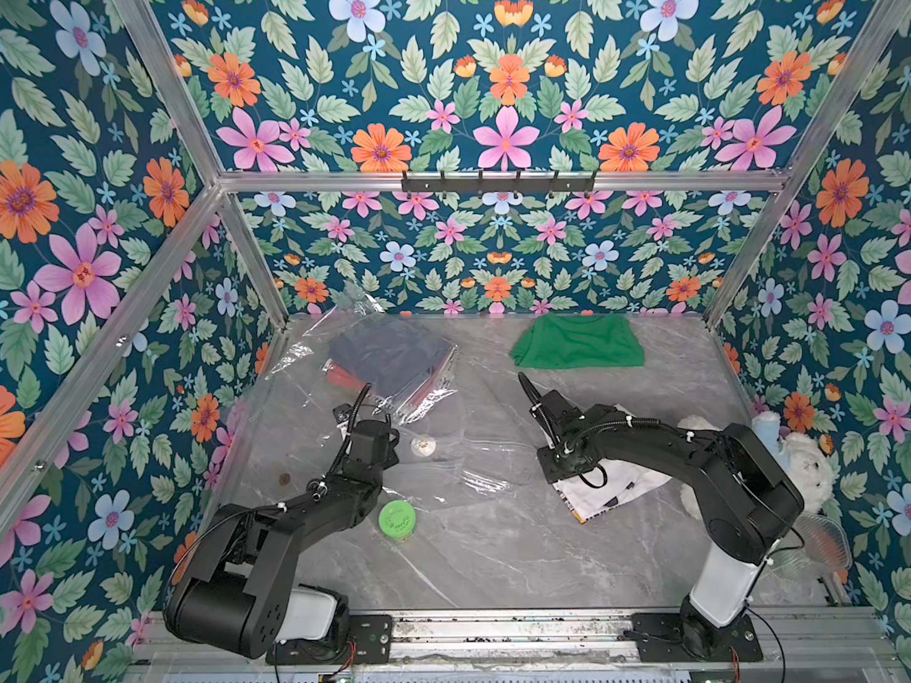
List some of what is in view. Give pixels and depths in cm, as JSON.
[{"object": "clear vacuum bag", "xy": [478, 449], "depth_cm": 90.3}, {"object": "green tank top", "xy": [552, 345], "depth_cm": 113.1}, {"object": "bag of folded clothes", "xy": [406, 364], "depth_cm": 102.4}, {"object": "green round lid container", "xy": [397, 517], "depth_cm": 83.6}, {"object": "white round bag valve", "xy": [422, 446], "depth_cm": 96.4}]
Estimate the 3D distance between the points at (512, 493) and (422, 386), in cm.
29.0
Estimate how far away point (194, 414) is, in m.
0.919
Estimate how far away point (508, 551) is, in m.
0.849
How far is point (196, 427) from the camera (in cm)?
92.1
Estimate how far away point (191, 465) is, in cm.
90.4
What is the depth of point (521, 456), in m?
0.974
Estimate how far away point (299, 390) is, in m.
1.079
